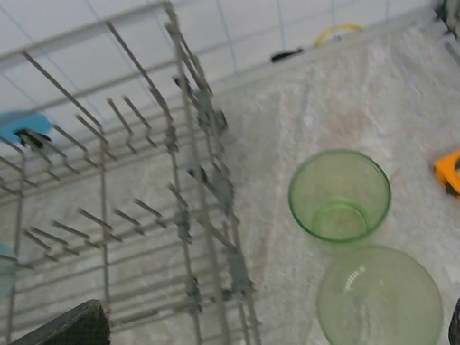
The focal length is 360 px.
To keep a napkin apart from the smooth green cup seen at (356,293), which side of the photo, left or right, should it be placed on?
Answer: Left
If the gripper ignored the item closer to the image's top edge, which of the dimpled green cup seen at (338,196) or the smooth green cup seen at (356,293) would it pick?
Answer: The smooth green cup
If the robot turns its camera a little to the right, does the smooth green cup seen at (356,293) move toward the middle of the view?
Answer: Yes
